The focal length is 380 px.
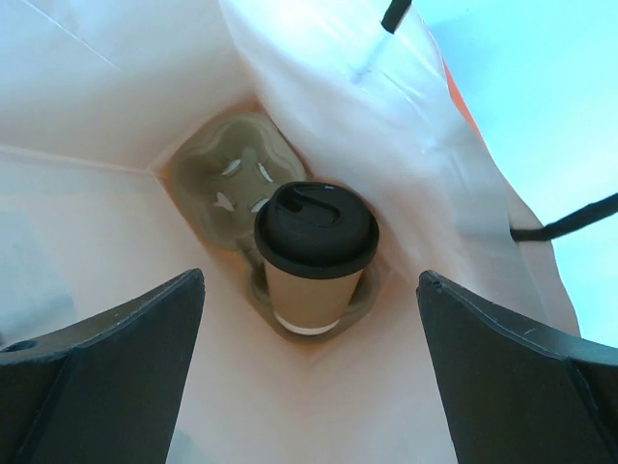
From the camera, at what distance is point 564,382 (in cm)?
6.3

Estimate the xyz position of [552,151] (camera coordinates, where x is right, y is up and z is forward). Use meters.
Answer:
(0.223, 0.078, 0.347)

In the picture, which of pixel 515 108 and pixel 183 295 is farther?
pixel 515 108

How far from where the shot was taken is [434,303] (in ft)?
0.43

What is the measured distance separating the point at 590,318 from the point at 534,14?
0.29 m

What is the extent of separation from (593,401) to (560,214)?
0.36 meters

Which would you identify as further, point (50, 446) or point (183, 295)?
point (183, 295)

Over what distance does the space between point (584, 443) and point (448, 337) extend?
5.4 cm

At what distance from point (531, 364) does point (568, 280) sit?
1.168 feet

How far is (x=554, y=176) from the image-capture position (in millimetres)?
350

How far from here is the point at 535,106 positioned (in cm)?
34.3

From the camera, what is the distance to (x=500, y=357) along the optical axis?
3.30 inches

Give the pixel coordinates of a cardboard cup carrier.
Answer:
(233, 178)

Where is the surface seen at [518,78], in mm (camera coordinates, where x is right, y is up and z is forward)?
(187, 142, 341)

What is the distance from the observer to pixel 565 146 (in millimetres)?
346

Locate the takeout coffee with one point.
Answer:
(314, 262)

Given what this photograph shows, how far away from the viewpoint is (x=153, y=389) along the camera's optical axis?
10.3cm

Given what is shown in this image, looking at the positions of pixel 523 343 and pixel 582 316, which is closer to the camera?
pixel 523 343

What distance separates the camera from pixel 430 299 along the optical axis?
0.14 meters
